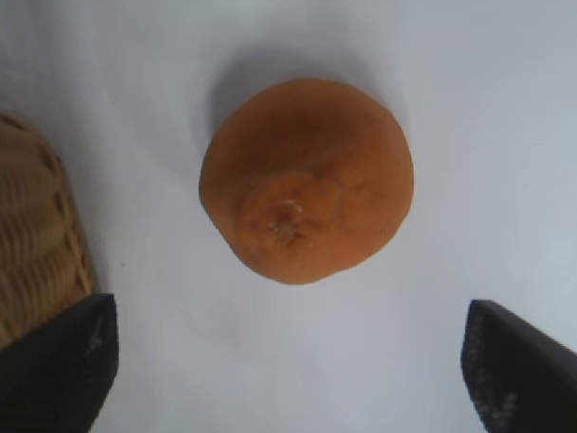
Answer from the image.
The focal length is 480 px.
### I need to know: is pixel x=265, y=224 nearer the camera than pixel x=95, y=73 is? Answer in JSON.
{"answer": true}

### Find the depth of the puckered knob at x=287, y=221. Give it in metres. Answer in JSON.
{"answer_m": 0.148}

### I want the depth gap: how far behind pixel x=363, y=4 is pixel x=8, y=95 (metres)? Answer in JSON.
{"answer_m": 0.044}

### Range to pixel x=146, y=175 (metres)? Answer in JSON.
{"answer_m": 0.240}

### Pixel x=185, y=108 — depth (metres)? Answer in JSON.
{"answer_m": 0.226}

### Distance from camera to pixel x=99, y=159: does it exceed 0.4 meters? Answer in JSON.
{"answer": false}

